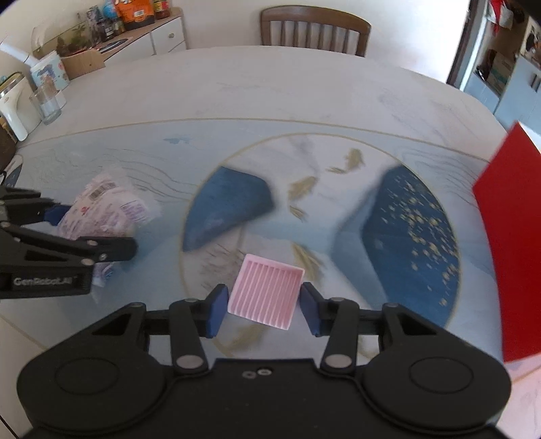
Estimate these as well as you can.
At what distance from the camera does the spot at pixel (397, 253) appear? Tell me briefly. The spot at pixel (397, 253) sits about 0.183 m away.
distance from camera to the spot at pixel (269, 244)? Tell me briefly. I'd say 0.188 m.
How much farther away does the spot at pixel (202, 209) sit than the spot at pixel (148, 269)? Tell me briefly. The spot at pixel (202, 209) is 0.028 m farther back.
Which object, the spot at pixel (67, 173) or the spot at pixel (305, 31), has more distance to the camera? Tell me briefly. The farther one is the spot at pixel (305, 31).
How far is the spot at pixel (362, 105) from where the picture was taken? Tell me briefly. Around 0.295 m.
